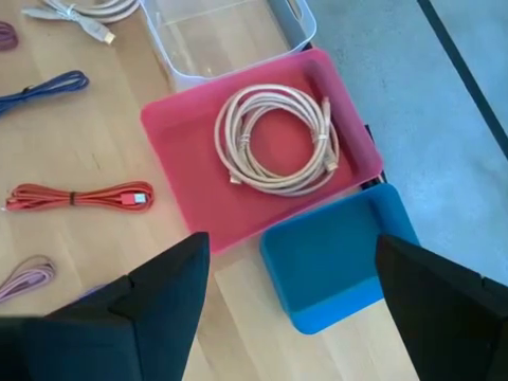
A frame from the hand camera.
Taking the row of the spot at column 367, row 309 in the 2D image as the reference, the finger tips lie above it.
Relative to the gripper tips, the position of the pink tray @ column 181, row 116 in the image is higher.
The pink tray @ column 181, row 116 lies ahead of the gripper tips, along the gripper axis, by 34.8 cm.
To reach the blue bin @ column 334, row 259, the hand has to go right.
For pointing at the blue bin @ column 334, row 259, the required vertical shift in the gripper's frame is down.
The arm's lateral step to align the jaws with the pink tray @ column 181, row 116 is 11.7 cm left.
